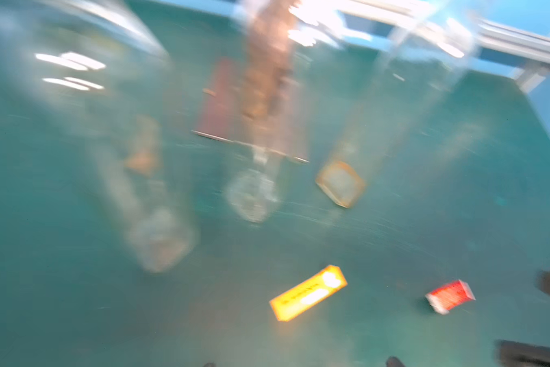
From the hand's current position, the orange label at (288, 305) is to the left.
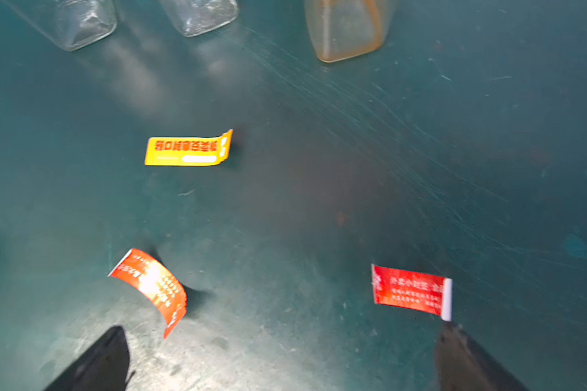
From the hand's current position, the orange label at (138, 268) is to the left.
